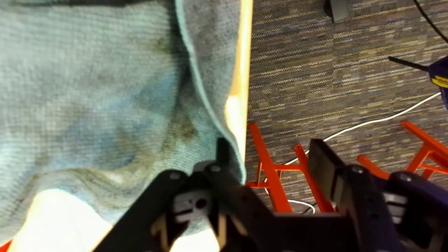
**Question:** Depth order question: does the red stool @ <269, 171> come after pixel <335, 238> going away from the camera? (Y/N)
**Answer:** Y.

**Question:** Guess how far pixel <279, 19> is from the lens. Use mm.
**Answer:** Approx. 1109 mm.

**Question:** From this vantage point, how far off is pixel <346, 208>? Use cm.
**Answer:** Approx. 9.9 cm.

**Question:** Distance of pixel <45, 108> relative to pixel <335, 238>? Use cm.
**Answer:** Approx. 11.5 cm.

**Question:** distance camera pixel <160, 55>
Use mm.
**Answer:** Approx. 106 mm.

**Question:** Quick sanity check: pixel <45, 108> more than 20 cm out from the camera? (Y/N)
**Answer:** N.

